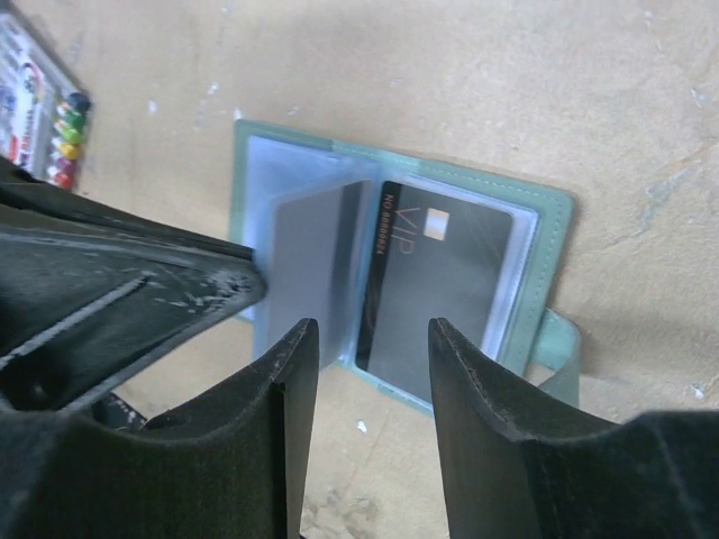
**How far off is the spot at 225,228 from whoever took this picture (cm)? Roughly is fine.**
27 centimeters.

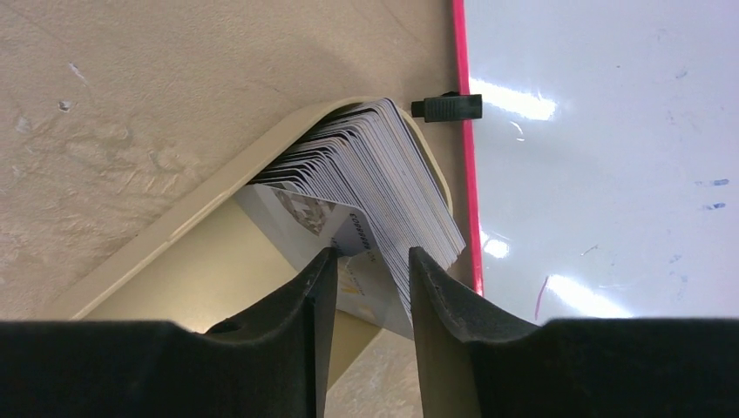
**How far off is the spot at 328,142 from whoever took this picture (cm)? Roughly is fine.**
14 centimeters.

